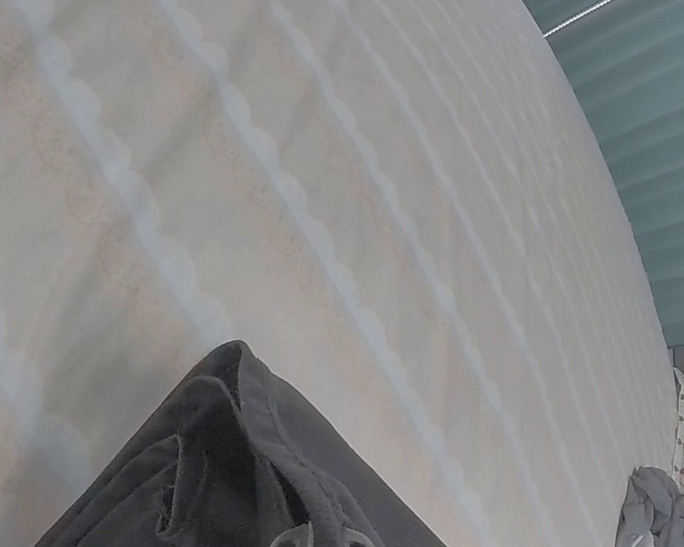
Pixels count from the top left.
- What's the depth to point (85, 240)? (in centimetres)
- roughly 13.9 centimetres
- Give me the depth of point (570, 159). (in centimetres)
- roughly 67.7 centimetres
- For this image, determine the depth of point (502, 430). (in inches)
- roughly 11.4 inches
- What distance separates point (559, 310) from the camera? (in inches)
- roughly 16.9 inches
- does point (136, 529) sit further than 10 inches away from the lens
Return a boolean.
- false
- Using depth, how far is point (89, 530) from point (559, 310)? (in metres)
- roughly 0.472 metres
